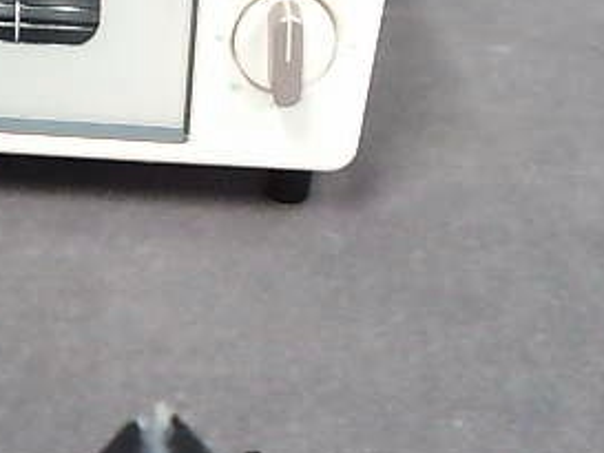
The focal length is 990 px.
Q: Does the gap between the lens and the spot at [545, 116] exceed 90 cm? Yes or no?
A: no
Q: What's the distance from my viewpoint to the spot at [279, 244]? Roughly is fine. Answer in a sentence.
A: The spot at [279, 244] is at a depth of 39 cm.
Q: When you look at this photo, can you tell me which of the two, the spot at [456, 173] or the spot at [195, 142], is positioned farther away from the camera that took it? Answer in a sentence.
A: Between the spot at [195, 142] and the spot at [456, 173], the one that lies farther from the camera is the spot at [456, 173].
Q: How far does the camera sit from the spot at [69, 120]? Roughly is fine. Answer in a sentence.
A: In camera coordinates, the spot at [69, 120] has a depth of 37 cm.
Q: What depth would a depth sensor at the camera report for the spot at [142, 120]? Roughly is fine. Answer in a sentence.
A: The spot at [142, 120] has a depth from the camera of 37 cm.
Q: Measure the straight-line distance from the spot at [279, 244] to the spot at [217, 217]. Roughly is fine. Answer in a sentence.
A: Measured in 3D, the distance from the spot at [279, 244] to the spot at [217, 217] is 3 cm.
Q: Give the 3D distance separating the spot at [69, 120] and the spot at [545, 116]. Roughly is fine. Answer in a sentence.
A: The distance from the spot at [69, 120] to the spot at [545, 116] is 26 cm.
